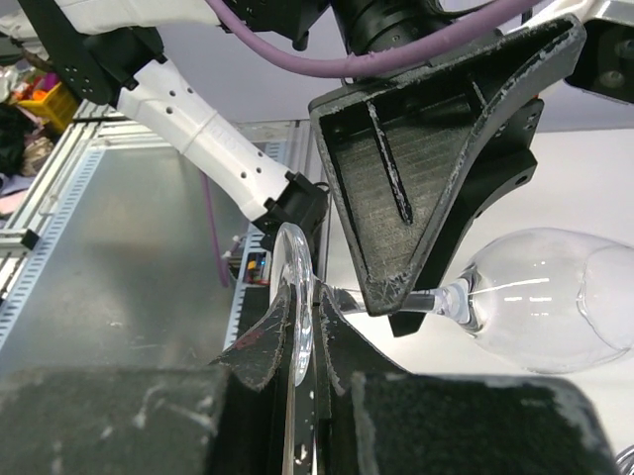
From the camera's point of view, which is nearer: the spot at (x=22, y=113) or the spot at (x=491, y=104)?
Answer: the spot at (x=491, y=104)
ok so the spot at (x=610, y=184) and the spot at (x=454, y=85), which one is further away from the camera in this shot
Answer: the spot at (x=610, y=184)
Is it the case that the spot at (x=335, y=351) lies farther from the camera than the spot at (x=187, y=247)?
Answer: no
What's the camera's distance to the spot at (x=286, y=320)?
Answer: 10.4cm
